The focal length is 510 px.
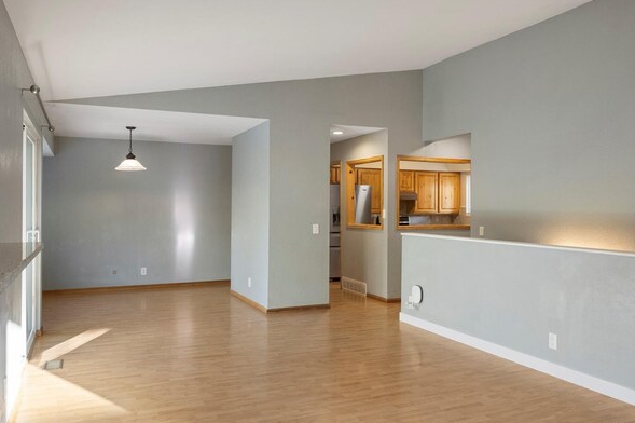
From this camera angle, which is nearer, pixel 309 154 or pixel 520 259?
pixel 520 259

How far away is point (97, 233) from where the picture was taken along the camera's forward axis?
26.3ft

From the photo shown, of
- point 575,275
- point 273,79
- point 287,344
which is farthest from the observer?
point 273,79

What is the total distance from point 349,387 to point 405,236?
8.24 ft

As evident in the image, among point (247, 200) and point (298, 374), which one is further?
point (247, 200)

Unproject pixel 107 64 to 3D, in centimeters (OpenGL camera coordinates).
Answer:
(-172, 121, -420)

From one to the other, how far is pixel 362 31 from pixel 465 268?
248cm

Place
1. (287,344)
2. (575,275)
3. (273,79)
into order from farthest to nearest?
(273,79) > (287,344) > (575,275)

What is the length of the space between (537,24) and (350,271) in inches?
172

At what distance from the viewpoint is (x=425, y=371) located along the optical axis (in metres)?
4.17

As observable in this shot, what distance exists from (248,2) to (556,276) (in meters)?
3.15

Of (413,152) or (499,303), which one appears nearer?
(499,303)

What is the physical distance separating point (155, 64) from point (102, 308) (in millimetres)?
3685

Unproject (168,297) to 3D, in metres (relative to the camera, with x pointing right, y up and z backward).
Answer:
(-2.21, -1.27, -7.59)

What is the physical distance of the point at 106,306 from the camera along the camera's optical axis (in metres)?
6.82

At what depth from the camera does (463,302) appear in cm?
509

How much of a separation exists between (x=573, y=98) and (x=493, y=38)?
132cm

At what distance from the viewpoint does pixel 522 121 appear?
5.69 m

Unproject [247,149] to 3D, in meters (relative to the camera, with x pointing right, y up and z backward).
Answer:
(-0.99, 0.88, -7.24)

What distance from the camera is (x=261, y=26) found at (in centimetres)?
388

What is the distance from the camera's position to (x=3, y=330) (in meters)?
2.94

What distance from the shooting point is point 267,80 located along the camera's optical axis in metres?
6.18

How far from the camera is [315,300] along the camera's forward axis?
6.72 meters
